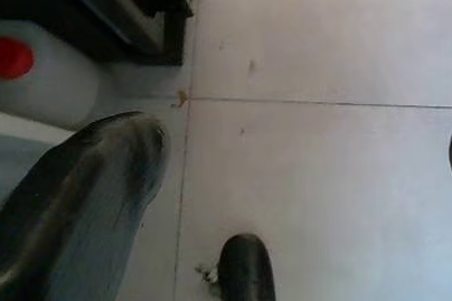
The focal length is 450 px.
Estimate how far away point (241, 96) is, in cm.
69.7
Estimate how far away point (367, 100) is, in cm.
69.2
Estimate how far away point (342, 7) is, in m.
0.72
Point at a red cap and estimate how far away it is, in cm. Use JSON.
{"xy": [19, 69], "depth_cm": 45.8}
